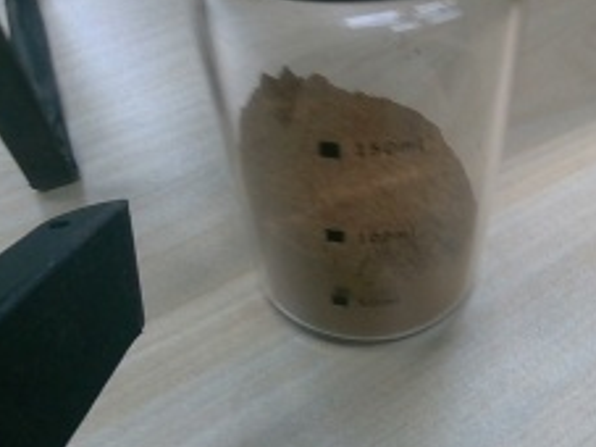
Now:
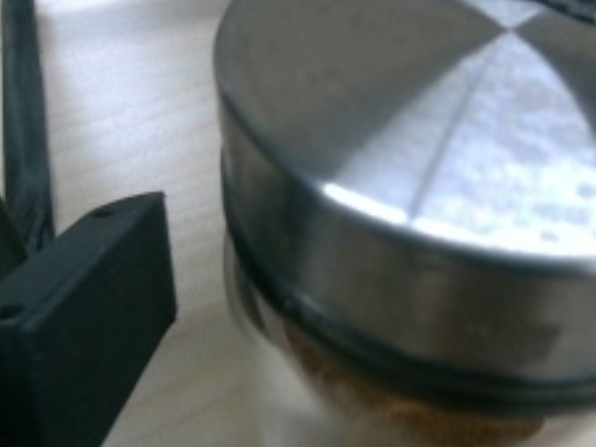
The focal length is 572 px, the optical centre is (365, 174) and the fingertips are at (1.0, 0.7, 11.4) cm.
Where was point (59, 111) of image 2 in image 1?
[58, 43]
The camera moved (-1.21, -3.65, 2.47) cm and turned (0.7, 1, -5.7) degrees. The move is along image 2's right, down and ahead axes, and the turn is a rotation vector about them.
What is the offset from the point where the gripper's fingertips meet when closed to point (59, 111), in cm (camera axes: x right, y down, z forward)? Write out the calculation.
Same point in image 1: (58, 43)
Lens distortion: small
Without the rotation = (58, 43) rotated by (-0.7, -1, 5.7) degrees = (60, 19)
Shift in y = 19 − 111 = -92 px
Pixels from centre = 19 − 174 = -155 px
Depth = (focal length × move down − pixels from centre × move ahead) ÷ shift = (572 × (-3.65) − (-155) × 2.47) ÷ (-92) = (-2087.8 − (-382.85)) ÷ (-92) = -1704.95 ÷ (-92) = 18.5 cm
Right of the camera = (x − centre x) × depth ÷ focal length = (59 − 365) × 18.5 ÷ 572 = -9.9 cm
Down from the camera = (y − centre y) × depth ÷ focal length = (111 − 174) × 18.5 ÷ 572 = -2.0 cm
Offset = (right, down, depth) − fingertips = (-9.9, -2.0, 18.5) − (1.0, 0.7, 11.4) = (-10.9, -2.7, 7.1) cm
Between the fingers? no
